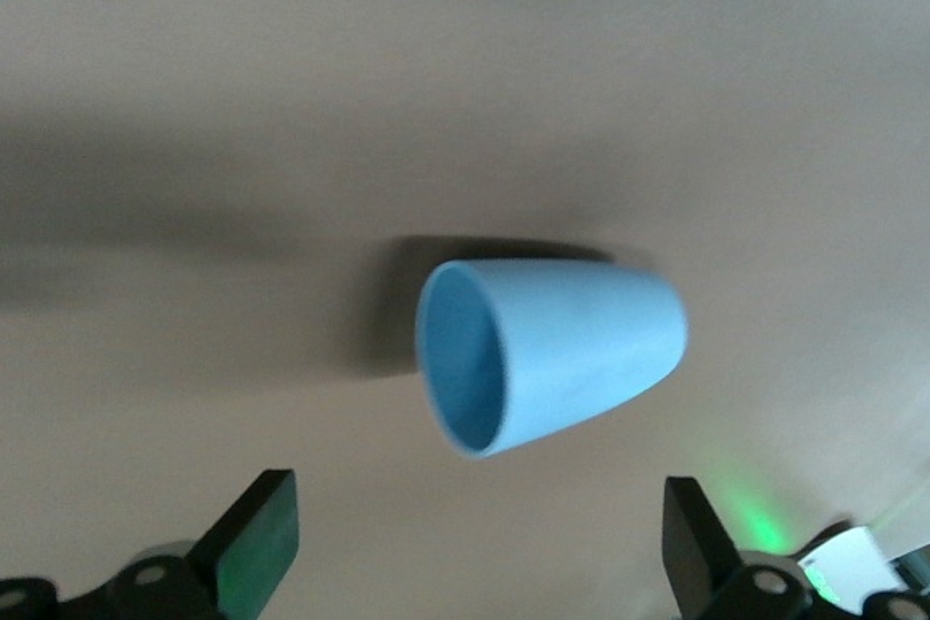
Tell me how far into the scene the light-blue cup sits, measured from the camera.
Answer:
~223 millimeters.
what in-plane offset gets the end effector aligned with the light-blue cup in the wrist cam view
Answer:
Right 14 millimeters, then up 31 millimeters.
